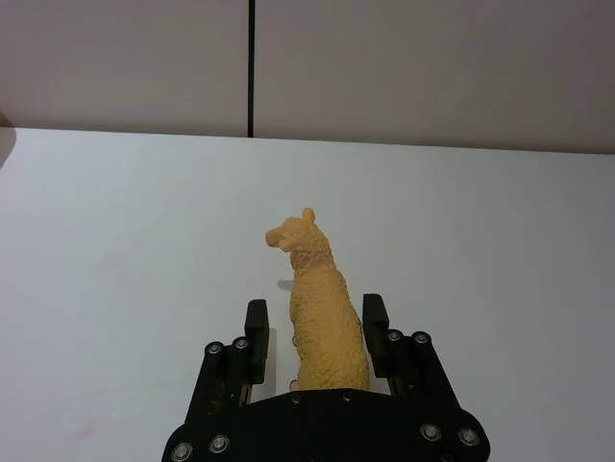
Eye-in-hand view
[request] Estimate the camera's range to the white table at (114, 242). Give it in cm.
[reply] 22.7cm.
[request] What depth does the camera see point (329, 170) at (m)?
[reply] 0.293m.
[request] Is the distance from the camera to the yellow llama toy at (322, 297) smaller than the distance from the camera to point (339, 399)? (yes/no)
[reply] No.
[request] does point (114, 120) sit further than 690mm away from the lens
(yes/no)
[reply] No.
